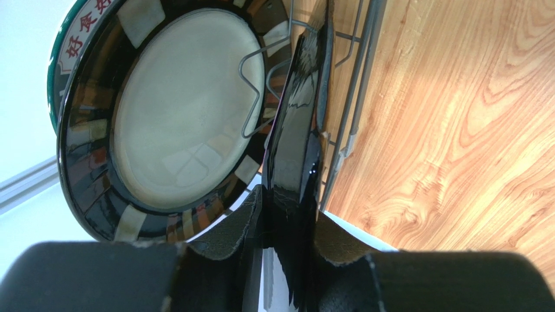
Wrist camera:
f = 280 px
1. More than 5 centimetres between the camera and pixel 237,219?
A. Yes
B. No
A
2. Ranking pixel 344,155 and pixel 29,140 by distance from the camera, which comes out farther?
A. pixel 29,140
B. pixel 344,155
A
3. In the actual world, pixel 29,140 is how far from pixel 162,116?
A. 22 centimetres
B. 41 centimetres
B
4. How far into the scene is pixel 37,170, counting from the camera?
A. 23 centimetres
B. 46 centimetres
B
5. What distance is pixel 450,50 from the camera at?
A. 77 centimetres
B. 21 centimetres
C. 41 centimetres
B
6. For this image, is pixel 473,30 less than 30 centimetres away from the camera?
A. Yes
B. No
A
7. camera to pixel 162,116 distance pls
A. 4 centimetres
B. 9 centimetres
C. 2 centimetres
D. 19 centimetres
D
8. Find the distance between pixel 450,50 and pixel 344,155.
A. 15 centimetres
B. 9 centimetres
A
